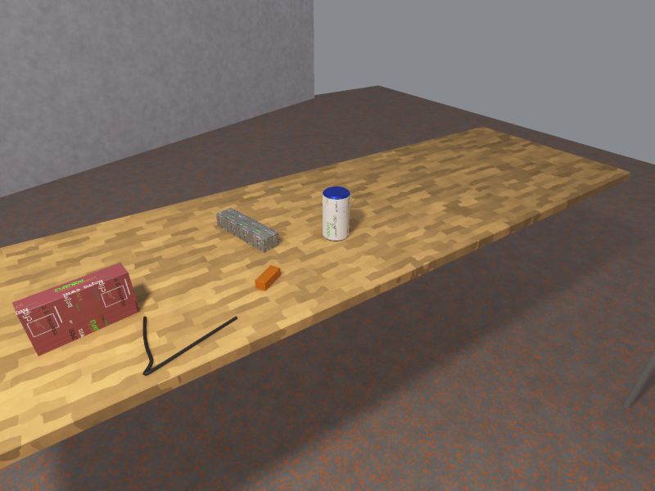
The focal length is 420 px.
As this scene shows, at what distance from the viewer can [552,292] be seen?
7.488ft

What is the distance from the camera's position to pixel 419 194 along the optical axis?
4.178 feet

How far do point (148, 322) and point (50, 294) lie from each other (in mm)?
168

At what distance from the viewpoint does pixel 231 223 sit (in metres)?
1.050

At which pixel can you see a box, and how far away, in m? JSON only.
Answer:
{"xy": [77, 308], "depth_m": 0.734}

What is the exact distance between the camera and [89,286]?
2.407 feet

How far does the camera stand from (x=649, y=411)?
5.450 ft

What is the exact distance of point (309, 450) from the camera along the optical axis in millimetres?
1513

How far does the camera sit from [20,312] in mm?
677

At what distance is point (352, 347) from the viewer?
1.935m

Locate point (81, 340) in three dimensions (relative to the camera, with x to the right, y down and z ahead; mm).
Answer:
(-441, 171, 755)

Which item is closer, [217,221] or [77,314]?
[77,314]

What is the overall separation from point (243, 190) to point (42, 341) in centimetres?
69.9

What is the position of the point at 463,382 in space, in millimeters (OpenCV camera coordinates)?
(569, 576, 1772)

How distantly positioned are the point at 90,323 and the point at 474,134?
5.131ft

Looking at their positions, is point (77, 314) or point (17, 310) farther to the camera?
point (77, 314)

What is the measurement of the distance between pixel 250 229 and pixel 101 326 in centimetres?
38.2

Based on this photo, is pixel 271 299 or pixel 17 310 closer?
pixel 17 310
